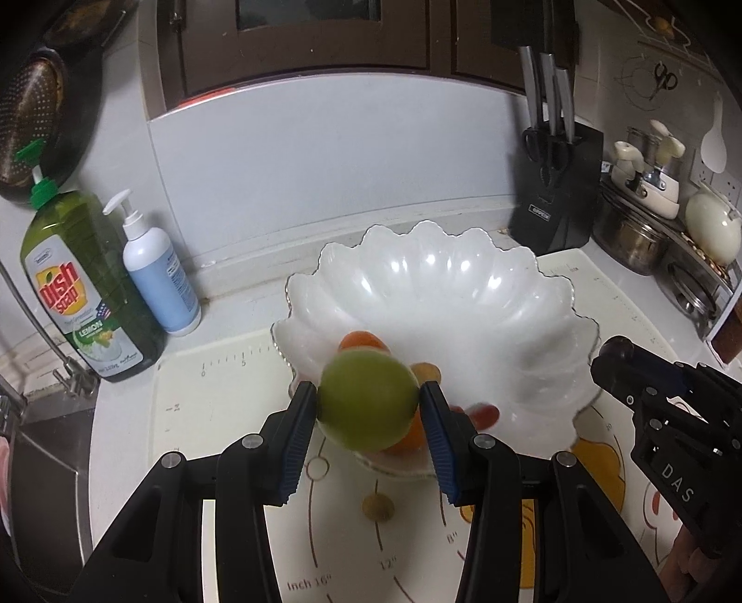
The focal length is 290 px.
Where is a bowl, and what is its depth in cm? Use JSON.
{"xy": [467, 306], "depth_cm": 30.8}
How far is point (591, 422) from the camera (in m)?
0.20
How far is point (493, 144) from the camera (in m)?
0.35
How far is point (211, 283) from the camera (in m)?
0.33
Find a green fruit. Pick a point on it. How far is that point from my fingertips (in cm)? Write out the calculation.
Where the fingertips would meet: at (367, 389), depth ≈ 13.1 cm
Green fruit: at (367, 392), depth ≈ 10.1 cm
Ahead = object depth − fingertip depth = 10.1 − 13.1 = -3.0 cm
Right of the fingertips ≈ 0.0 cm
Down from the fingertips ≈ -0.7 cm
Straight-line distance = √(ahead² + right² + down²) = √((-3.0)² + 0.0² + (-0.7)²) = 3.1 cm
